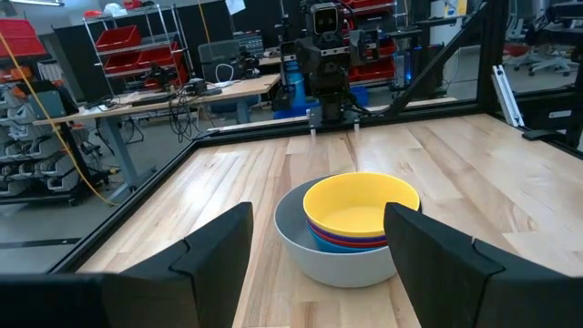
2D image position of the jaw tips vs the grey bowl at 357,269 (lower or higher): Higher.
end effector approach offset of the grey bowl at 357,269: 117 millimeters.
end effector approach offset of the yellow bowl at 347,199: 216 millimeters.
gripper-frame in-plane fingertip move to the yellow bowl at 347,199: 52 millimeters right and 99 millimeters down.
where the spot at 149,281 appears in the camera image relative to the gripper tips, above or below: Below.
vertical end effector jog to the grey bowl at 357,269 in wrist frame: 119 millimeters down.
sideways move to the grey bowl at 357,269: 46 millimeters right.
